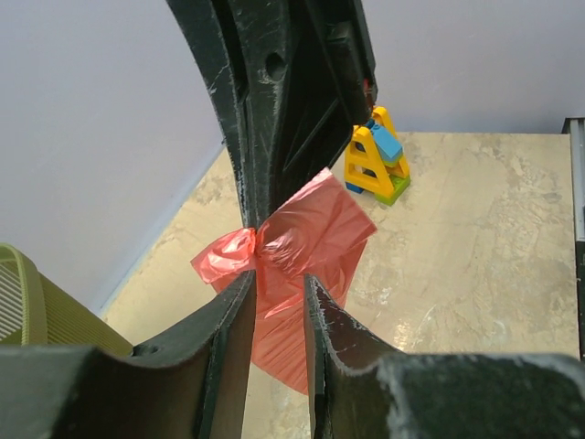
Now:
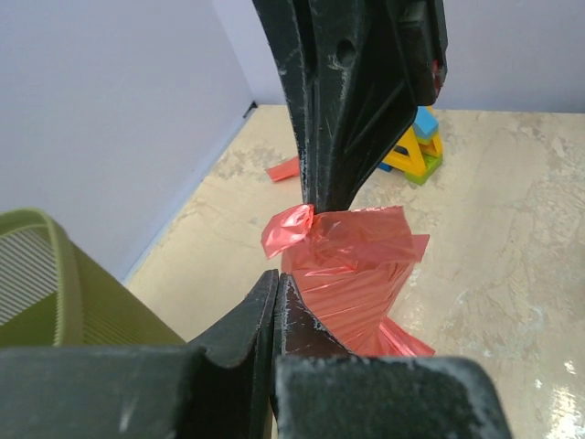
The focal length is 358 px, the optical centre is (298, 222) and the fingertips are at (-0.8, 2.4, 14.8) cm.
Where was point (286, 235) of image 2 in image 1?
[226, 261]
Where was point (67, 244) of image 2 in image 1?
[35, 278]
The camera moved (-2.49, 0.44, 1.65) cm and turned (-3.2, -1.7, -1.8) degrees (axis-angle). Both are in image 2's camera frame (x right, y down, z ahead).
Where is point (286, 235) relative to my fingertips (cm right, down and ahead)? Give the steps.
Same point in image 1: (226, 261)
Lens distortion: small
Without the rotation = (226, 261) rotated by (3.2, 1.7, 1.8) degrees = (236, 239)
Parallax in x = 236 - 286 = -50 px
Pixels from centre = 236 - 298 = -62 px
Depth = (focal length * move right - pixels from centre * move ahead) / parallax = (358 * (-2.49) - (-62) * 1.65) / (-50) = (-891.42 - (-102.3)) / (-50) = -789.12 / (-50) = 15.8 cm
Right of the camera = (x - centre x) * depth / focal length = (286 - 298) * 15.8 / 358 = -0.5 cm
Down from the camera = (y - centre y) * depth / focal length = (235 - 222) * 15.8 / 358 = 0.6 cm
Offset = (right, down, depth) - fingertips = (-0.5, 0.6, 15.8) - (-0.8, 2.4, 14.8) = (0.3, -1.8, 1.0) cm
Between the fingers? no
